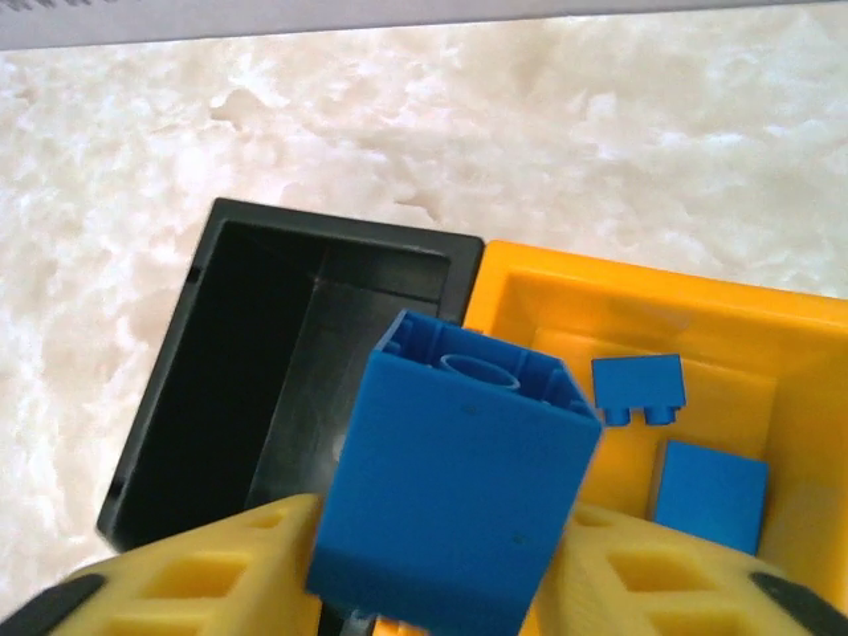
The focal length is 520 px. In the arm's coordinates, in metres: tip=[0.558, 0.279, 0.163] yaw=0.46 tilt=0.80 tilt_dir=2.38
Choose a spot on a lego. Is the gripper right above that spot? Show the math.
Lego: pixel (475, 431)
Going straight down, the gripper lands at: (427, 520)
Gap right in the picture ≈ 0.016 m
Gap up in the picture ≈ 0.013 m
Picture right, in the arm's axes = (cos(yaw), sin(yaw)) = (cos(0.46), sin(0.46)) = (0.896, 0.444)
Picture up, in the arm's axes = (-sin(yaw), cos(yaw)) = (-0.444, 0.896)
Move = gap right · picture right + gap up · picture up = 0.016 · (0.896, 0.444) + 0.013 · (-0.444, 0.896) = (0.009, 0.019) m
Target = tip + move = (0.558, 0.279) + (0.009, 0.019) = (0.567, 0.298) m
Distance to move = √(0.009² + 0.019²) = 0.021 m
Lined up (within 0.02 m)? 0.021 ≥ 0.02, so no
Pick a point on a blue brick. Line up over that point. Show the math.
Blue brick: pixel (710, 490)
Going straight down, the gripper lands at: (427, 520)
Gap right in the picture ≈ 0.064 m
Gap up in the picture ≈ 0.002 m
Picture right, in the arm's axes = (cos(yaw), sin(yaw)) = (cos(0.46), sin(0.46)) = (0.896, 0.444)
Picture up, in the arm's axes = (-sin(yaw), cos(yaw)) = (-0.444, 0.896)
Move = gap right · picture right + gap up · picture up = 0.064 · (0.896, 0.444) + 0.002 · (-0.444, 0.896) = (0.056, 0.030) m
Target = tip + move = (0.558, 0.279) + (0.056, 0.030) = (0.614, 0.309) m
Distance to move = √(0.056² + 0.030²) = 0.064 m
Lined up to begin with (within 0.02 m)? 0.064 ≥ 0.02, so no
